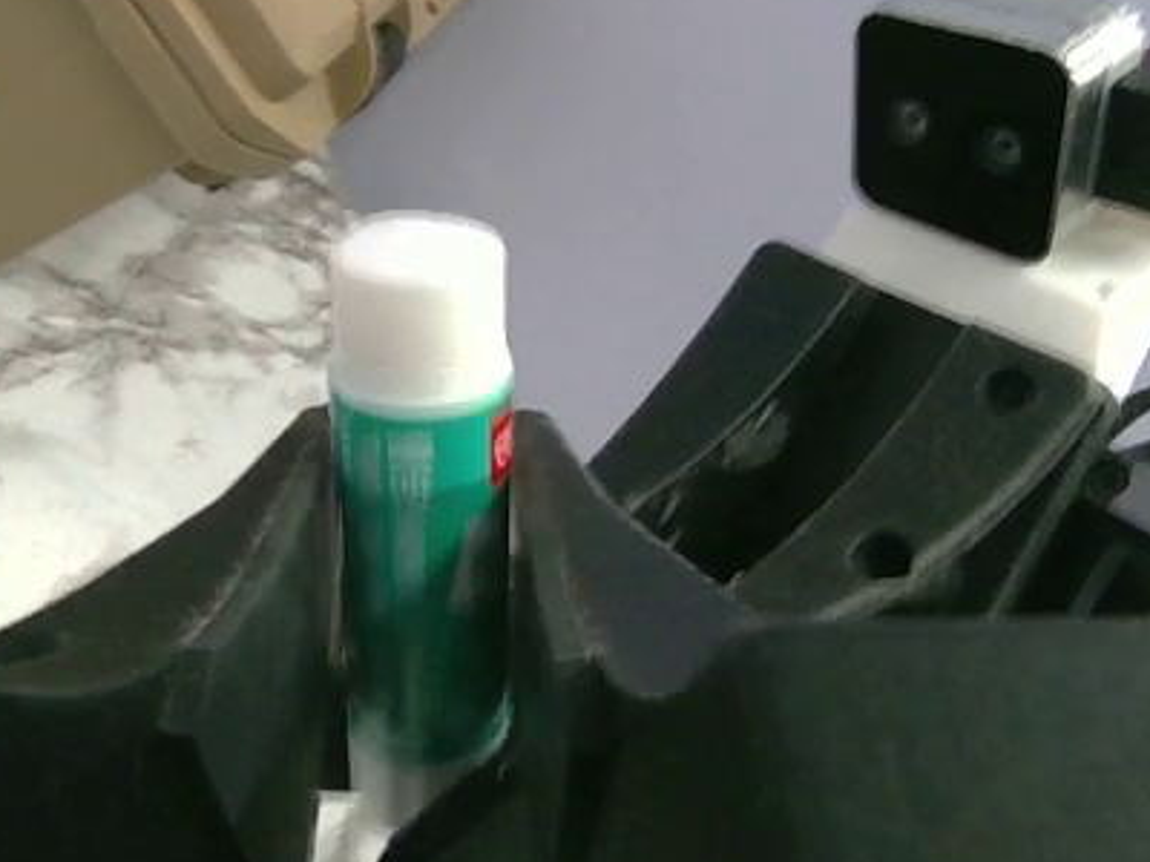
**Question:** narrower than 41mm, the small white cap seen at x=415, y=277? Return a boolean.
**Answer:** true

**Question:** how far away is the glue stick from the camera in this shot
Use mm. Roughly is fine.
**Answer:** It's roughly 113mm from the lens.

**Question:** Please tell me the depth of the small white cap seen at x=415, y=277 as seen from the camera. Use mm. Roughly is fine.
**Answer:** Around 111mm.

